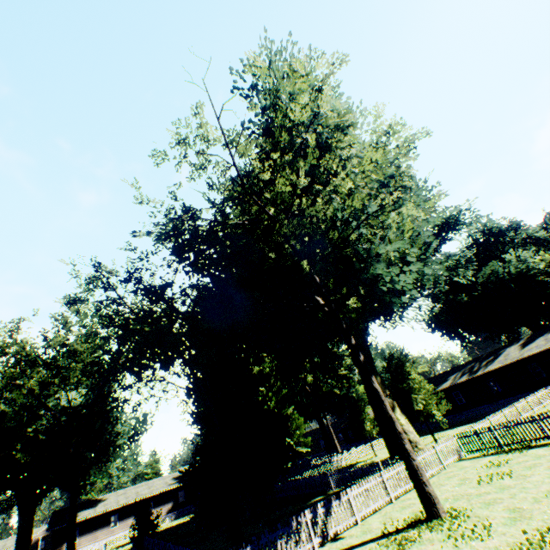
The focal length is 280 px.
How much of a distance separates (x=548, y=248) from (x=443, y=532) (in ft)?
203

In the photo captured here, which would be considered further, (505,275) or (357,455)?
(505,275)

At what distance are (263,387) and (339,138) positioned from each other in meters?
50.5

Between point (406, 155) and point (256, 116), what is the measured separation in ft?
35.0

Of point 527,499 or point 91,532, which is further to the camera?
point 91,532

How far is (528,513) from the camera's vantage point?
820cm

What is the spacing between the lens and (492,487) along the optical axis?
11.1 meters

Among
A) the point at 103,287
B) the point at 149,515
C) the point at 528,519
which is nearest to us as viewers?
the point at 528,519

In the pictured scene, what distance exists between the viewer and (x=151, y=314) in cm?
1688

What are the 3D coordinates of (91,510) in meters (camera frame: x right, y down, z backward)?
(-27.92, 35.89, -41.84)

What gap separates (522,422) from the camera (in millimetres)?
15445

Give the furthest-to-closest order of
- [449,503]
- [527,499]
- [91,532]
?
[91,532] > [449,503] > [527,499]

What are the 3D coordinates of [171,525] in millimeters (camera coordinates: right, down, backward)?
(-14662, 35470, -38938)

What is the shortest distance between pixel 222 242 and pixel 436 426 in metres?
43.5

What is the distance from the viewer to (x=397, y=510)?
40.5 ft

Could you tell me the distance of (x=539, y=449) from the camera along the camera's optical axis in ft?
45.5

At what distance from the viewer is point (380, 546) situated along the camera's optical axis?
948 centimetres

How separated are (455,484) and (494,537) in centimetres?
667

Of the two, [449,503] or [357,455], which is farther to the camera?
[357,455]

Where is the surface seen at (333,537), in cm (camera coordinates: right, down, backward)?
(255, 1135, -1189)

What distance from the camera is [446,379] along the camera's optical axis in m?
40.7

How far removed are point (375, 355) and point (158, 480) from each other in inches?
2155

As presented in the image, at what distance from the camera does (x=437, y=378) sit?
43.4m
